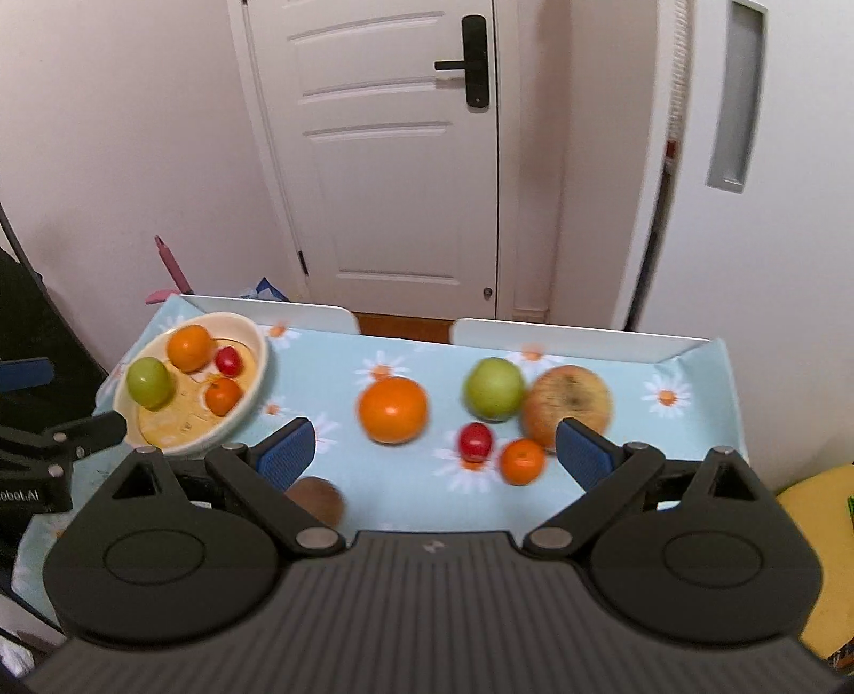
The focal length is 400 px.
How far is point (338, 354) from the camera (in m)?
0.418
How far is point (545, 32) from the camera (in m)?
0.808
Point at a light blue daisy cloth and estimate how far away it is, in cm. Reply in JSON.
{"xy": [321, 374], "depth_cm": 39.9}
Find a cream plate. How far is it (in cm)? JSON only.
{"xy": [257, 347], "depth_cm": 40.3}
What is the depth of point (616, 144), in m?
0.416
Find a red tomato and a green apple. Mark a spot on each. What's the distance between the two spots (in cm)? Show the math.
Red tomato: at (476, 441), depth ~ 30.3 cm
Green apple: at (494, 387), depth ~ 31.8 cm
Difference in the image plane ~ 4.3 cm
Depth difference = 31.8 - 30.3 = 1.5 cm
Straight-line distance = sqrt(difference in the image plane**2 + depth difference**2) = sqrt(4.3**2 + 1.5**2) = 4.6 cm
